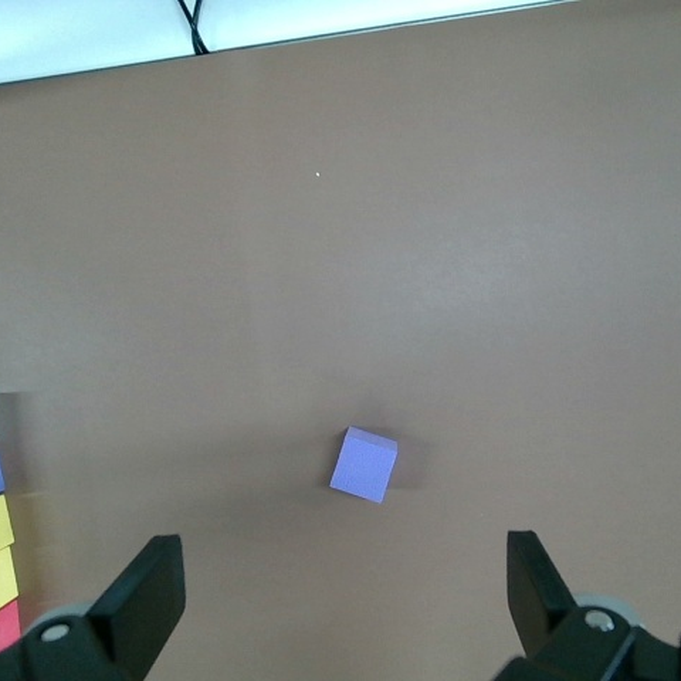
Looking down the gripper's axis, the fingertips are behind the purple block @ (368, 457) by 42.4 centimetres.
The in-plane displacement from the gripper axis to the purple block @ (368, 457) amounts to 0.1 centimetres to the left and 11.5 centimetres down.
